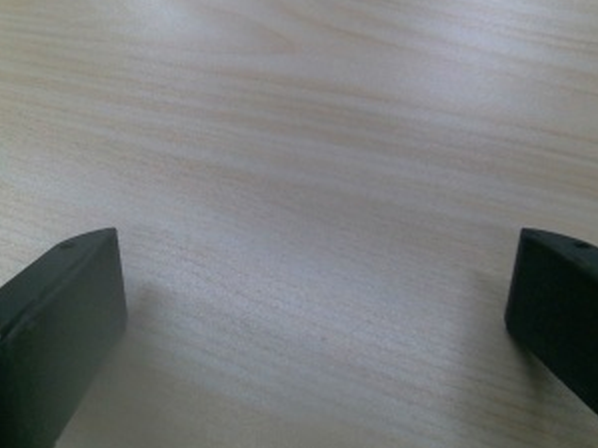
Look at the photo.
**What distance separates the spot at 227,165 from the camera, in inches? Tell me briefly.**
Somewhere near 4.6 inches.

**What distance separates the spot at 67,65 from the camera, in inches? Tell me briefly.**
Somewhere near 5.2 inches.

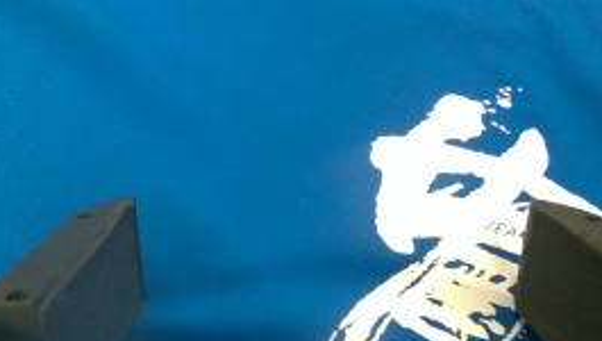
**What distance separates the spot at 366,60 from the camera, in inches? Tell me briefly.**
Somewhere near 5.2 inches.

**What distance separates the spot at 544,267 from the camera, in inches? Tell me briefly.**
Somewhere near 3.3 inches.

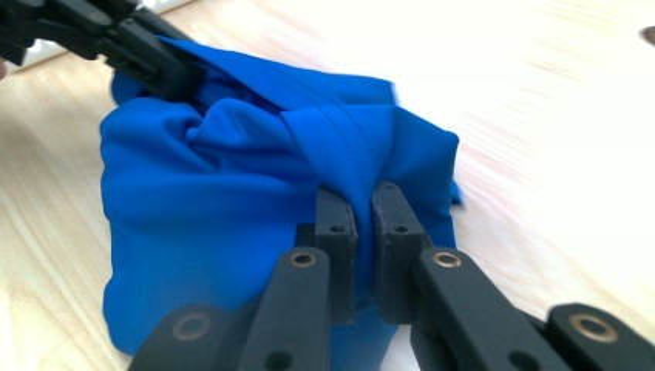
**What distance separates the spot at 403,354 from the camera, in inches? Tell me briefly.**
Somewhere near 5.2 inches.

**What distance separates the spot at 218,172 from the camera, in inches? Tell me briefly.**
Somewhere near 4.4 inches.

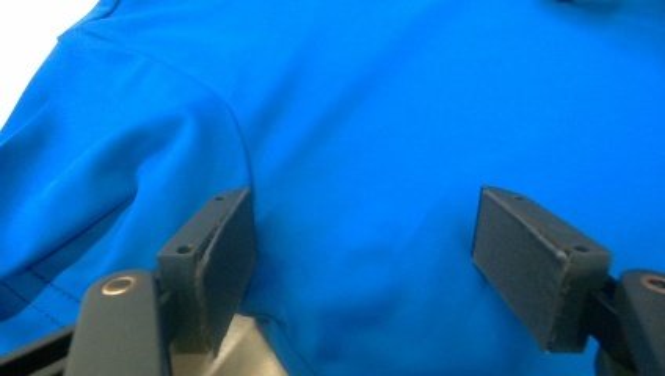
**What distance separates the spot at 363,169 from the camera, in inches? Tell me briefly.**
Somewhere near 4.8 inches.

**What distance separates the spot at 174,254 from the camera, in inches? Tell me briefly.**
Somewhere near 2.6 inches.

